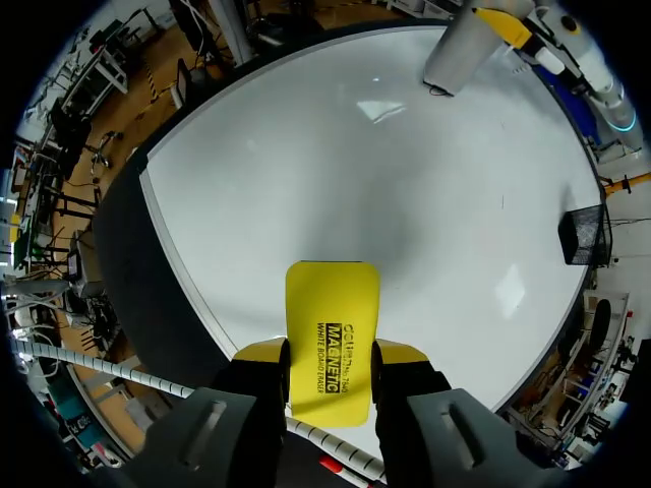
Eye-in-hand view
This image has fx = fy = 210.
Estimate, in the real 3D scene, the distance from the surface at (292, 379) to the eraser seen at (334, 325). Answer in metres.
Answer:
approximately 0.042 metres
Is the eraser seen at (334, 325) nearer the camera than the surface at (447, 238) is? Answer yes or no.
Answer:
yes
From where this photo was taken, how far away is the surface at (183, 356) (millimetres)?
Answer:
approximately 179 millimetres
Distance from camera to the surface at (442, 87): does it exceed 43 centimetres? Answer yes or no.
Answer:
no
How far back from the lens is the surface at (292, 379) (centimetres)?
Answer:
approximately 10.5 centimetres
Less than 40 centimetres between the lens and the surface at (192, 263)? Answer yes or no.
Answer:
yes
